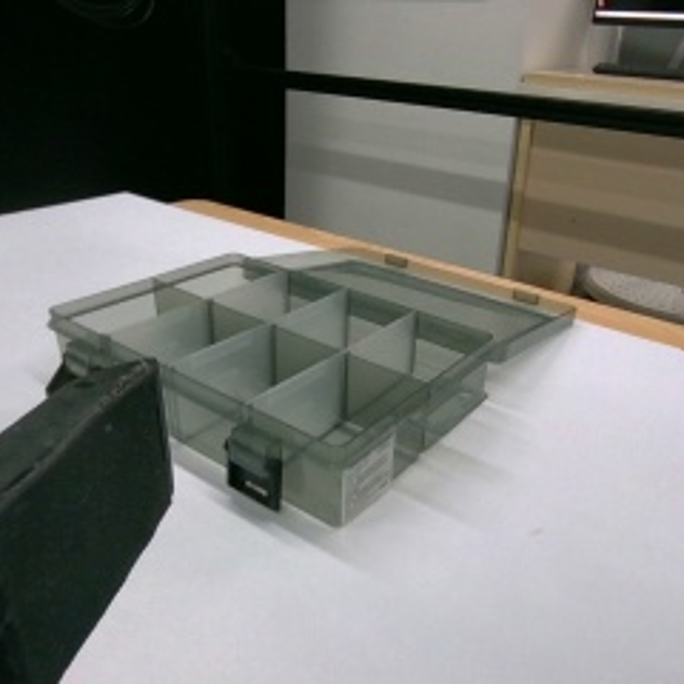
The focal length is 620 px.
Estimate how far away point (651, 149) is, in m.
1.27
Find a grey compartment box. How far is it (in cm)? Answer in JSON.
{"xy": [323, 351], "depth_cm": 30.0}
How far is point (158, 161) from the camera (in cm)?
128.1
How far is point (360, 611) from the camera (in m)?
0.21
